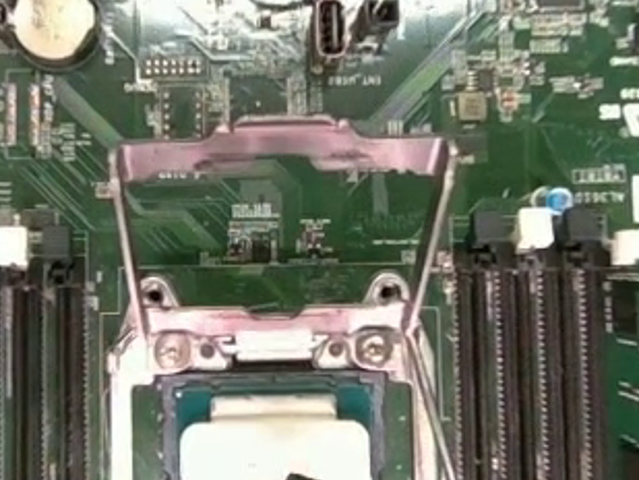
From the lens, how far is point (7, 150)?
190mm

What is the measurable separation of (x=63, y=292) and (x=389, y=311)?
7.6cm

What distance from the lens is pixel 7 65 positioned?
19.0 centimetres

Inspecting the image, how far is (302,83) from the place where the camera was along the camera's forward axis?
198mm

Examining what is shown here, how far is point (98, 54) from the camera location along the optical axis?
19.3cm

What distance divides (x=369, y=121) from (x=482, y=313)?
53 millimetres

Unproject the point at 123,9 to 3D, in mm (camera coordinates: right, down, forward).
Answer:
(-48, -56, 194)

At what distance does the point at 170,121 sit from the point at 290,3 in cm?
4.1

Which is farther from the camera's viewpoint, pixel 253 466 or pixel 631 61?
pixel 631 61

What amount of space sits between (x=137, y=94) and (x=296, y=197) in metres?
0.046

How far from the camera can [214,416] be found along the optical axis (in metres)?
0.187

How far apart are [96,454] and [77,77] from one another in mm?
90

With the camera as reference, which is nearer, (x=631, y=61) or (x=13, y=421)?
(x=13, y=421)

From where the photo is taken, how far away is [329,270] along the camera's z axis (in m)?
0.198

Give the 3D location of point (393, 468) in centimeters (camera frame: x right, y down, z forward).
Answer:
(1.7, 5.3, 19.7)

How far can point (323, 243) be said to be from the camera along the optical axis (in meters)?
0.198

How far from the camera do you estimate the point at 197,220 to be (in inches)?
7.67

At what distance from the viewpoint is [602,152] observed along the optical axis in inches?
8.12

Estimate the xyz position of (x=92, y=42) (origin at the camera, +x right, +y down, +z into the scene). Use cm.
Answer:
(-5.4, -4.7, 18.9)

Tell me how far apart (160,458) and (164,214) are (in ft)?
0.187
